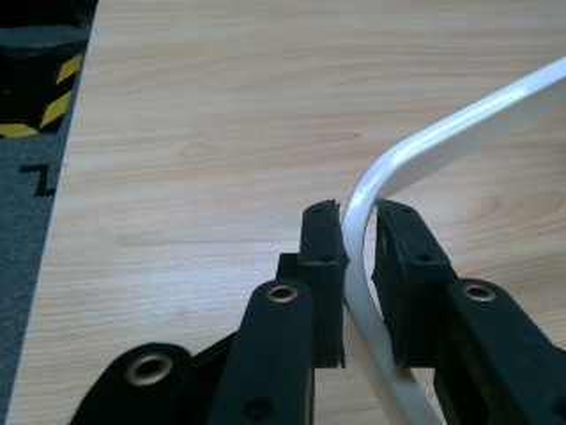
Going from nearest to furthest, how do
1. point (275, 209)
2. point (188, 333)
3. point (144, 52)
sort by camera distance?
point (188, 333)
point (275, 209)
point (144, 52)

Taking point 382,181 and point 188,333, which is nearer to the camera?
point 382,181

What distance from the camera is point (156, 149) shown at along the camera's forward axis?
239 millimetres

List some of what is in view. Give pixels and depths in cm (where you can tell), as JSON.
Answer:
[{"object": "thin white plastic ring", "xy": [510, 98]}, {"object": "wooden table", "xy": [209, 133], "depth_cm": 24.5}]

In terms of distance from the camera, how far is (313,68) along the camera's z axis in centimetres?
27.8

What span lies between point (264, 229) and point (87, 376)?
0.340ft

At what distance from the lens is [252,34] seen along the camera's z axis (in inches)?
11.67

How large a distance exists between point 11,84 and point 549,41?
1.291 m

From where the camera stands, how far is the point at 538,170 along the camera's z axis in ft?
0.753

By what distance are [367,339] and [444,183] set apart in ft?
0.550

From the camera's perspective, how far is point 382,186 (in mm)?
112

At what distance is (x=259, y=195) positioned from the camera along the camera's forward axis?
222mm

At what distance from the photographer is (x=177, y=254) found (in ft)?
0.668

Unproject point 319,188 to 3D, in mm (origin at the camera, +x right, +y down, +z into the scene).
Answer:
(22, -14, 224)

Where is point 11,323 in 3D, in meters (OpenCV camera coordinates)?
(-0.532, 0.218, 0.805)

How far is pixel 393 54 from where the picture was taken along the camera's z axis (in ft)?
0.939

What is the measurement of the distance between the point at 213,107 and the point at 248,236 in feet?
0.325

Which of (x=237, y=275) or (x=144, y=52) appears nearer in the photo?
(x=237, y=275)
